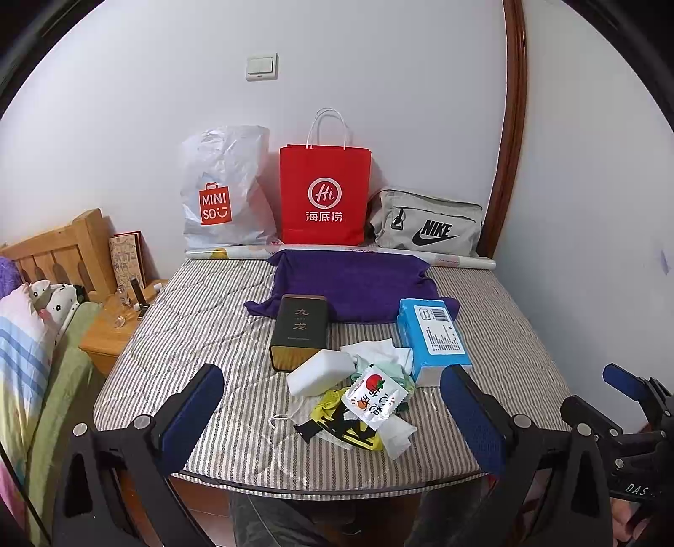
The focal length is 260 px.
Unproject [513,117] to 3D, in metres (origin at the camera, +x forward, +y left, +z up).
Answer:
(0.550, -0.601, 0.580)

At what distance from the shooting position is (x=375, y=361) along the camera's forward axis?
14.39 inches

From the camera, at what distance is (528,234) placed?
0.642 m

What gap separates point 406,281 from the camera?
0.599m

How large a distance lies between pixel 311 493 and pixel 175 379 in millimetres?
269

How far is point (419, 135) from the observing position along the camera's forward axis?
2.114ft

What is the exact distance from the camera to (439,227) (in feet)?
2.164

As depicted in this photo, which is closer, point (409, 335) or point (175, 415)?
point (175, 415)

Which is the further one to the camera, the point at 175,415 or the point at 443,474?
the point at 443,474

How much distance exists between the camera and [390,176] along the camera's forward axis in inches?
28.35

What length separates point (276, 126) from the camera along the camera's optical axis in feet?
1.990

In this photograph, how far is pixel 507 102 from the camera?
543mm

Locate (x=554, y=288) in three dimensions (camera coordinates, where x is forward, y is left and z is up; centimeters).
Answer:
(53.8, -63.4, 1.0)

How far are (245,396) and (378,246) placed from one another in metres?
0.565

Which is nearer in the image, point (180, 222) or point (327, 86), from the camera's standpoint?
point (327, 86)

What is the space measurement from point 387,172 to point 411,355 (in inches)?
22.51

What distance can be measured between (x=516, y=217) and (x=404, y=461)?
0.822 metres

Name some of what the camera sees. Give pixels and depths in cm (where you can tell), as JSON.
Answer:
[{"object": "wooden nightstand", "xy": [107, 337]}, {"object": "bed", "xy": [202, 320], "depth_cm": 45.7}]
